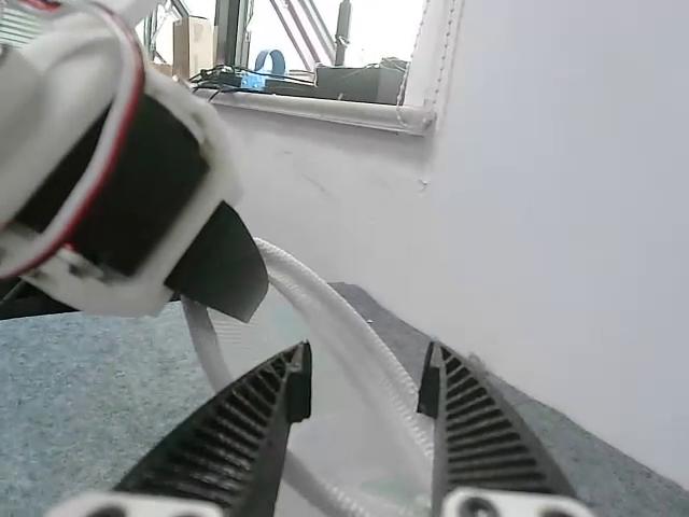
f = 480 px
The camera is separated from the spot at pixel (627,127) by 39.2 cm.
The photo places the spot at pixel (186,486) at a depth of 7.8 cm.
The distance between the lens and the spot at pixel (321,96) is 71.3 cm.
